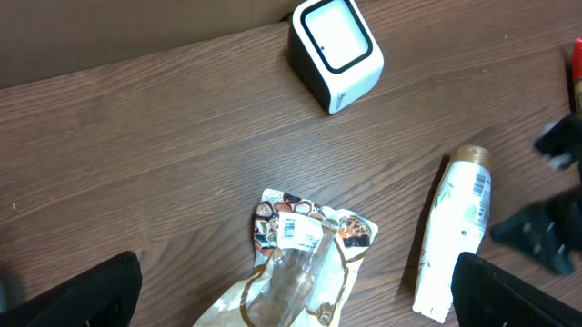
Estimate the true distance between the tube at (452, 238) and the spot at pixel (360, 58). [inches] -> 9.2in
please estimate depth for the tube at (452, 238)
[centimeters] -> 32.8cm
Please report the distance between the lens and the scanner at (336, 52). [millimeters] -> 350mm
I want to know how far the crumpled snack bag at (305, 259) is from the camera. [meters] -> 0.316m
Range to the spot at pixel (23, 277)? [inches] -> 12.6in
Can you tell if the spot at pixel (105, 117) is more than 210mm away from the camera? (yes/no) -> yes
